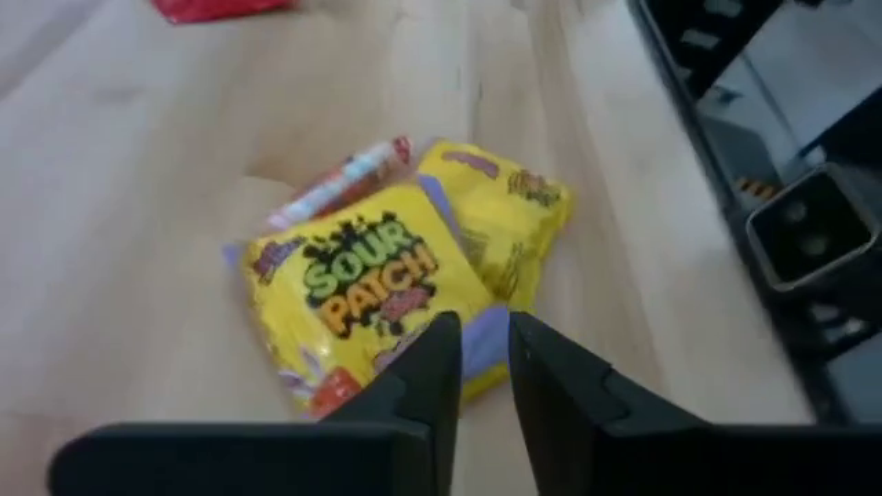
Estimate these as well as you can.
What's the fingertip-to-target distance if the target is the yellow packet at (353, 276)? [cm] 4.7 cm
